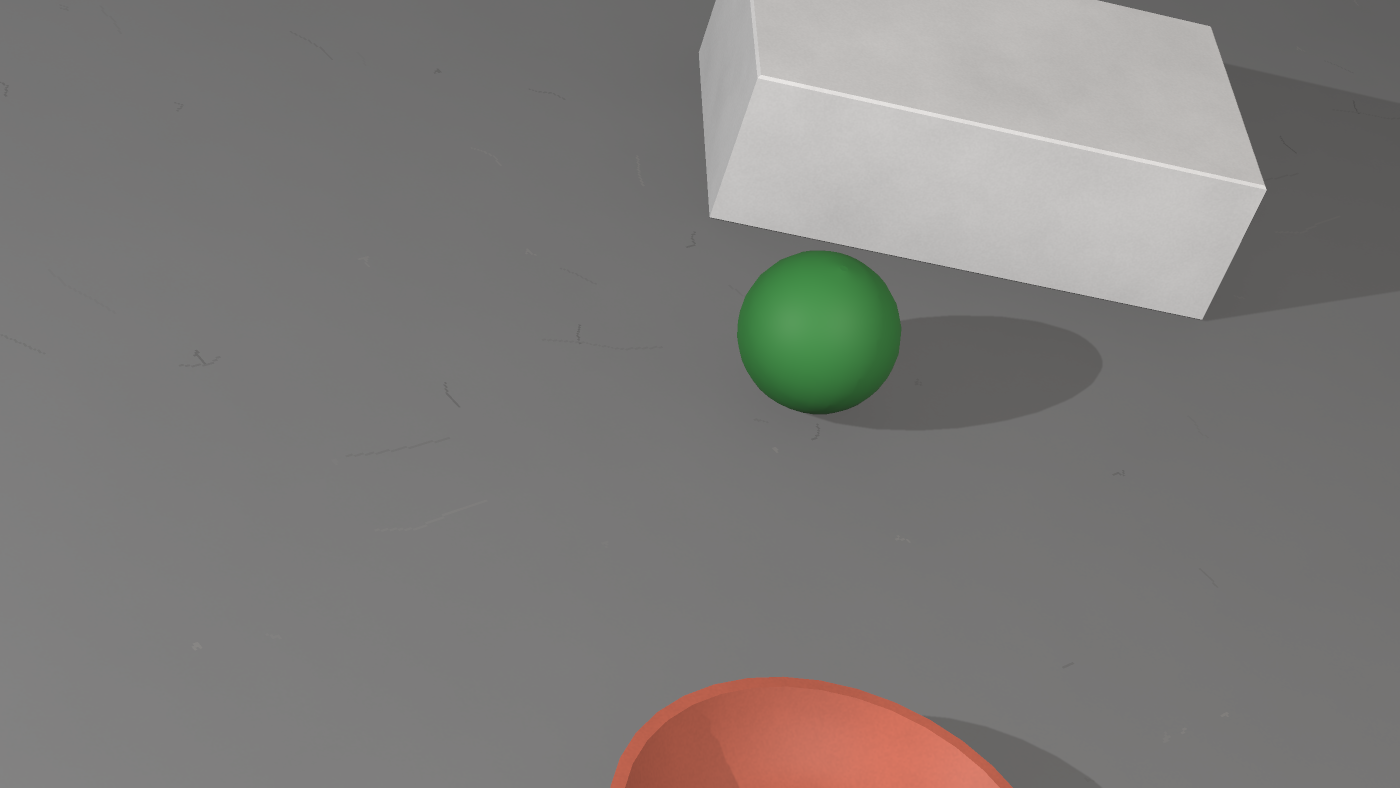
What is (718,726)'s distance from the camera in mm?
600

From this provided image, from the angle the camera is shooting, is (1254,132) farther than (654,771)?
Yes

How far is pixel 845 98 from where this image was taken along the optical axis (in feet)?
2.468

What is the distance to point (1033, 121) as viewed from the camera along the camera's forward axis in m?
0.769

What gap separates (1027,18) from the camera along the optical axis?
0.814 metres

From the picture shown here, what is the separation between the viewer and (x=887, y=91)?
0.759 m

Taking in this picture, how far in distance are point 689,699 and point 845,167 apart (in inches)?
8.63

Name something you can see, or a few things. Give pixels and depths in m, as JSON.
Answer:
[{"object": "box", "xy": [985, 139], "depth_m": 0.763}]

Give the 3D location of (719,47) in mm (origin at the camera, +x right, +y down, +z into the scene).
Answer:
(6, -103, 811)

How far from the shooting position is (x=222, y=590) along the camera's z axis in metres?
0.611

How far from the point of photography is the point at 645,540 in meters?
0.663

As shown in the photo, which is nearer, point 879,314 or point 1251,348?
point 879,314

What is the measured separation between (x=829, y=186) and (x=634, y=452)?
12.3 centimetres

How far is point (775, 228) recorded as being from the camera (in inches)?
30.68

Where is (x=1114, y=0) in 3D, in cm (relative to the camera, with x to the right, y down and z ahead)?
(14.4, -13.7, 94.9)

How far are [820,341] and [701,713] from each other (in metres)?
0.129

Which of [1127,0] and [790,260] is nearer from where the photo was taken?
[790,260]

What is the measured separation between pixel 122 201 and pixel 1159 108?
0.299m
